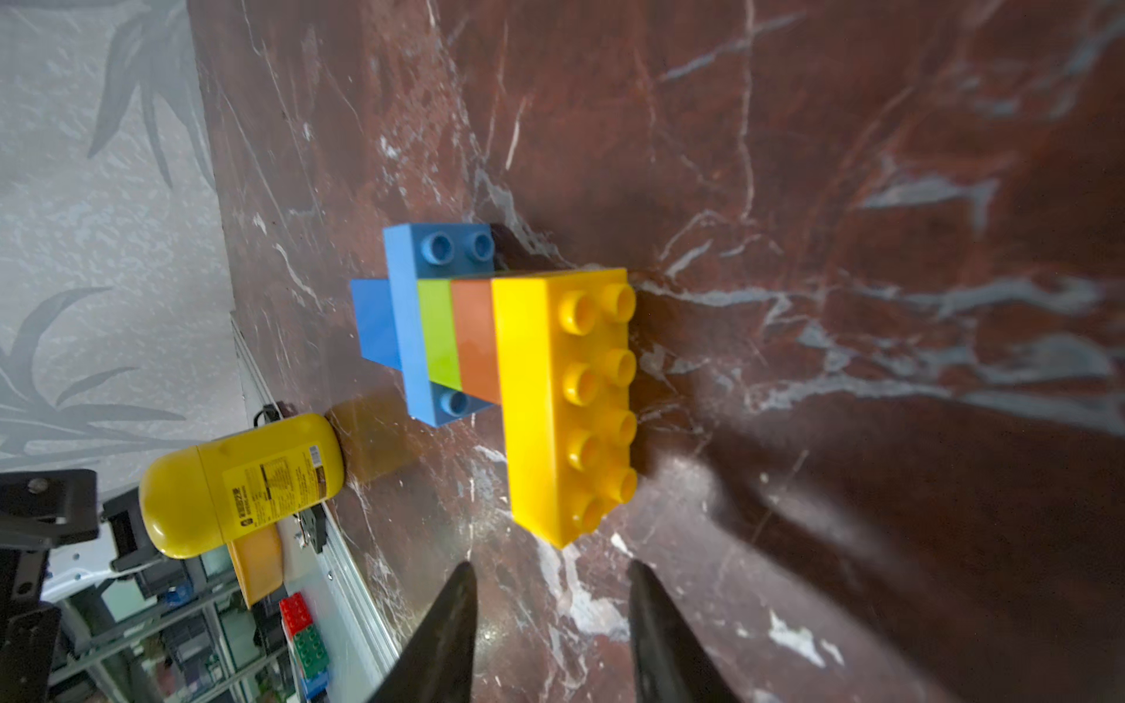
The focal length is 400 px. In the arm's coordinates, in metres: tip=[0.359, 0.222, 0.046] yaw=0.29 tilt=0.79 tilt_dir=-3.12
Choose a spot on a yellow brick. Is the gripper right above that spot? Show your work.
Yellow brick: pixel (564, 357)
Spot straight below the gripper: (637, 507)
Error right in the picture ~ -0.005 m
Error up in the picture ~ 0.050 m
Picture right, in the arm's axes = (cos(yaw), sin(yaw)) = (cos(0.29), sin(0.29)) = (0.958, 0.286)
Picture up, in the arm's axes = (-sin(yaw), cos(yaw)) = (-0.286, 0.958)
Move = error right * picture right + error up * picture up = -0.005 * (0.958, 0.286) + 0.050 * (-0.286, 0.958) = (-0.019, 0.046) m
New position = tip + move = (0.359, 0.222) + (-0.019, 0.046) = (0.340, 0.268) m
Length of the move = sqrt((-0.019)**2 + 0.046**2) = 0.050 m
Lined up (within 0.02 m)? 0.050 >= 0.02, so no
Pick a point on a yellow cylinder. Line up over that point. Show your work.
Yellow cylinder: pixel (224, 487)
Spot straight below the gripper: (637, 507)
Error right in the picture ~ -0.284 m
Error up in the picture ~ -0.087 m (as if seen from straight overhead; perspective puts the point's pixel above the landing spot)
Picture right, in the arm's axes = (cos(yaw), sin(yaw)) = (cos(0.29), sin(0.29)) = (0.958, 0.286)
Picture up, in the arm's axes = (-sin(yaw), cos(yaw)) = (-0.286, 0.958)
Move = error right * picture right + error up * picture up = -0.284 * (0.958, 0.286) + (-0.087) * (-0.286, 0.958) = (-0.247, -0.165) m
New position = tip + move = (0.359, 0.222) + (-0.247, -0.165) = (0.112, 0.057) m
Length of the move = sqrt((-0.247)**2 + (-0.165)**2) = 0.297 m
Lined up before moving (within 0.02 m)? 0.297 >= 0.02, so no
